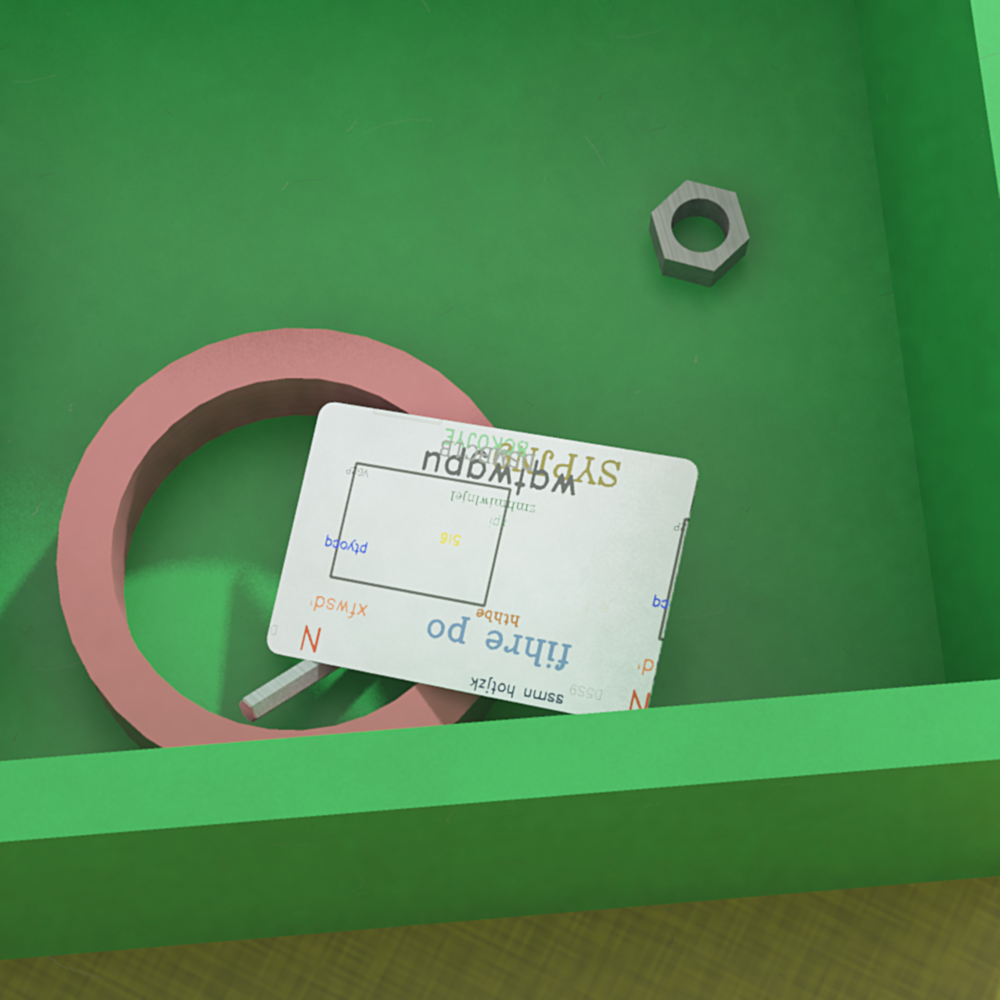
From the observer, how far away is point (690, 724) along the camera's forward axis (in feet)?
1.681

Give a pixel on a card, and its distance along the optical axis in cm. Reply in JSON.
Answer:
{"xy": [484, 559], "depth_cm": 60.9}

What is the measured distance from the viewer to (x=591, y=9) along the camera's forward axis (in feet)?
2.238

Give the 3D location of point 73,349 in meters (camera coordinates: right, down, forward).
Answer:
(-0.093, -0.033, 0.656)

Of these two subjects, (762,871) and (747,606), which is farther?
(747,606)

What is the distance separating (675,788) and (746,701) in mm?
19

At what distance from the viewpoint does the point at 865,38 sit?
2.206ft

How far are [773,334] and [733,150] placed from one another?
0.147 ft

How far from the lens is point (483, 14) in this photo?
682mm

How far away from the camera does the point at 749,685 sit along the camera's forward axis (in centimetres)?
63.5

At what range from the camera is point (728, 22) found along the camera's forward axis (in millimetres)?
682

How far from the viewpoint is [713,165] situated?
671 mm

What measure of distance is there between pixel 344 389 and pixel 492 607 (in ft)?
0.200

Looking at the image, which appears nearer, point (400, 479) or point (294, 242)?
point (400, 479)

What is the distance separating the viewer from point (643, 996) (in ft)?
2.028

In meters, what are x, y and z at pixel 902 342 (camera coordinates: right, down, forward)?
(0.088, -0.034, 0.656)

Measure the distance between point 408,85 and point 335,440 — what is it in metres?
0.096

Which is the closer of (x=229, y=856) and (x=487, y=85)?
(x=229, y=856)
